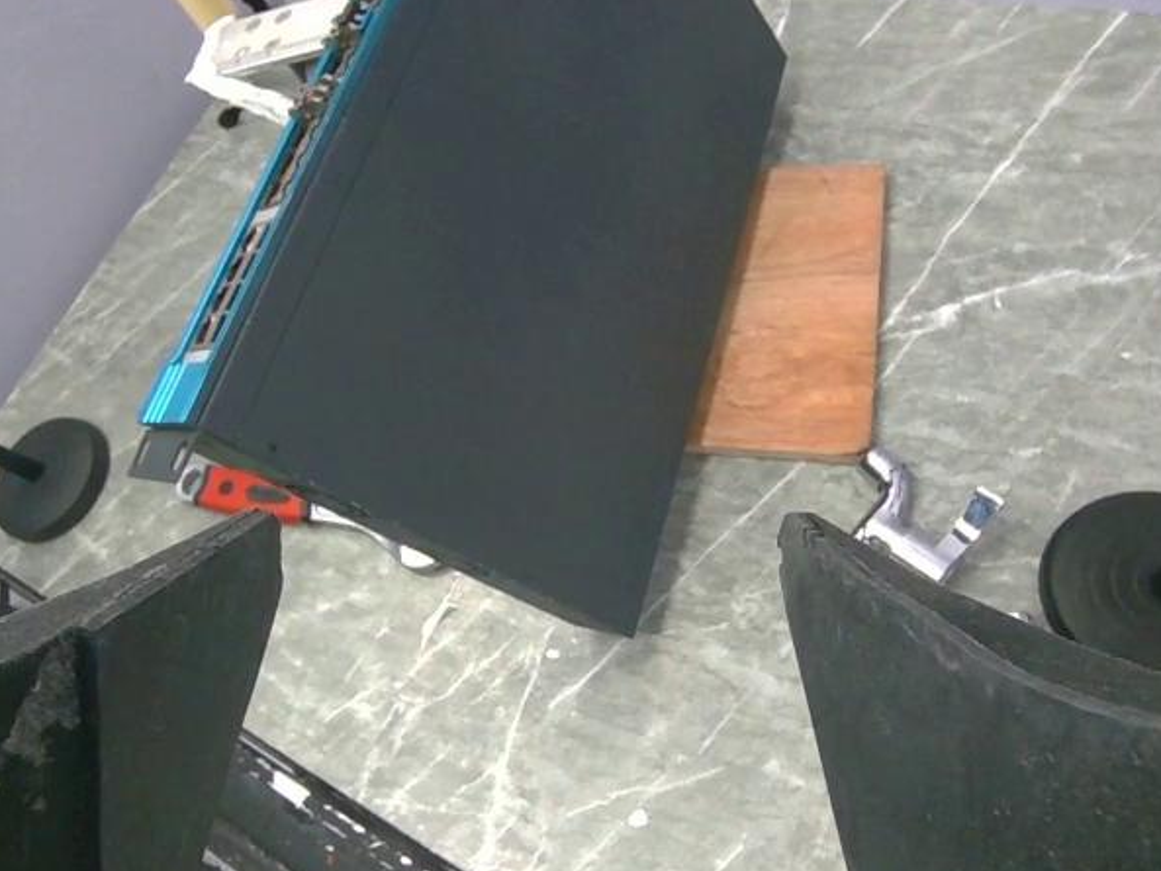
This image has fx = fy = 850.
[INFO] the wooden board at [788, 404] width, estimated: 9.7 cm
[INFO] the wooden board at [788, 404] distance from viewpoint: 54.0 cm
